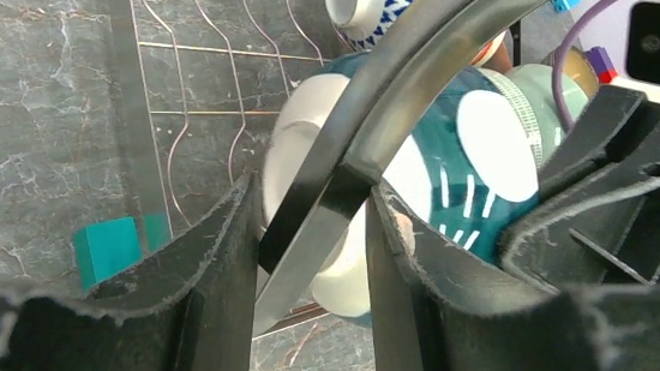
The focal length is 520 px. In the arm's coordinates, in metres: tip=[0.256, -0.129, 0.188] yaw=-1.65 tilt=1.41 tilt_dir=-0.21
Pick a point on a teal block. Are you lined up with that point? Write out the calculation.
Teal block: pixel (107, 245)
Going straight down, the gripper lands at: (311, 188)
Error right in the image ~ -0.011 m
Error up in the image ~ 0.013 m (measured in the arm's xy plane; from this camera angle, the point appears below the landing spot)
Image right, in the arm's axes = (cos(yaw), sin(yaw)) = (cos(-1.65), sin(-1.65)) = (-0.079, -0.997)
Image up, in the arm's axes = (-sin(yaw), cos(yaw)) = (0.997, -0.079)
Move = error right * image right + error up * image up = -0.011 * (-0.079, -0.997) + 0.013 * (0.997, -0.079) = (0.014, 0.010) m
Goal = tip + move = (0.256, -0.129) + (0.014, 0.010) = (0.270, -0.119) m
Distance to move = sqrt(0.014**2 + 0.010**2) = 0.017 m
Lined up (within 0.02 m)? 0.017 < 0.02, so yes
